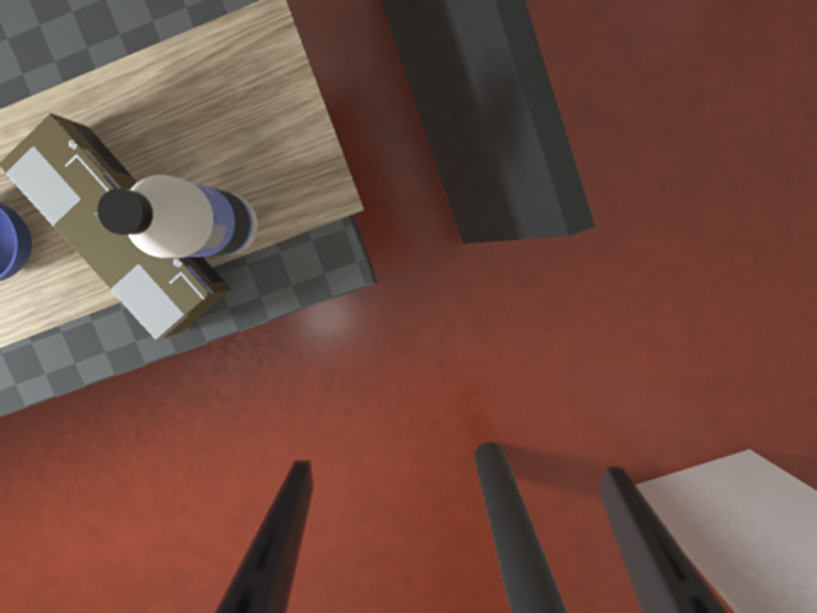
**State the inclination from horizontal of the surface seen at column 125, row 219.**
0 degrees

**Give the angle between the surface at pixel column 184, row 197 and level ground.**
63 degrees

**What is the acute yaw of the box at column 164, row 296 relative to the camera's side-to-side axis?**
50 degrees

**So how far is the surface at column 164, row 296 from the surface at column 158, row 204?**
0.138 meters

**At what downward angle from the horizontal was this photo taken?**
83 degrees

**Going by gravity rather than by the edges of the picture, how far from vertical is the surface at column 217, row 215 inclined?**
0 degrees

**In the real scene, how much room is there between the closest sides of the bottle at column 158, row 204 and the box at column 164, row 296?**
0.010 meters

